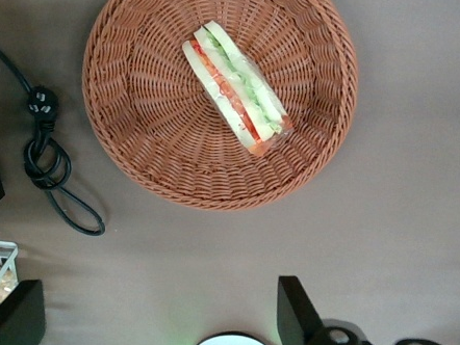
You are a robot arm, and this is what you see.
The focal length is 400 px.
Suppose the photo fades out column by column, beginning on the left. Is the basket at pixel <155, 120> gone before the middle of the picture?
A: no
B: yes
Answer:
B
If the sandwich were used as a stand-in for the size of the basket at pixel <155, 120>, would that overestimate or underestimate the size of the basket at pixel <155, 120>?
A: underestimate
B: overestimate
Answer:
A
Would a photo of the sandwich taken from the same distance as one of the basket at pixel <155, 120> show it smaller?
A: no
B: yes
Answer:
B
